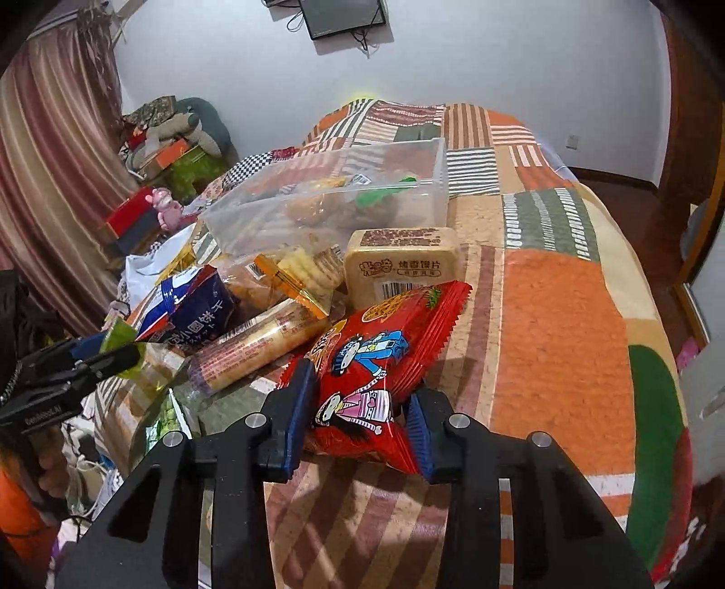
Depth ordering question: the red cartoon snack bag at column 369, row 362 in front of the spot at column 379, row 103 relative to the camera?
A: Yes B: No
A

I need to know: is the tan boxed snack at column 401, row 267 nearer the camera than the spot at column 263, row 248 is?
A: No B: Yes
B

What's the depth of the biscuit roll at column 258, row 344 in this frame?
A: 28.0 cm B: 16.9 cm C: 46.6 cm
B

What's the range from the camera to the patchwork quilt at column 557, row 326?
A: 9.9 cm B: 15.3 cm C: 6.3 cm D: 4.1 cm
B

Which one is less deep in the scene, the spot at column 289, row 279 or the spot at column 524, row 101?
A: the spot at column 524, row 101 B: the spot at column 289, row 279
B

Could you estimate how far the spot at column 248, row 391 is from the camera?
A: 16.4 cm B: 10.4 cm
A

Depth of the spot at column 485, row 321 from the viewer?
A: 2.1 cm B: 17.3 cm C: 4.3 cm D: 8.6 cm
B

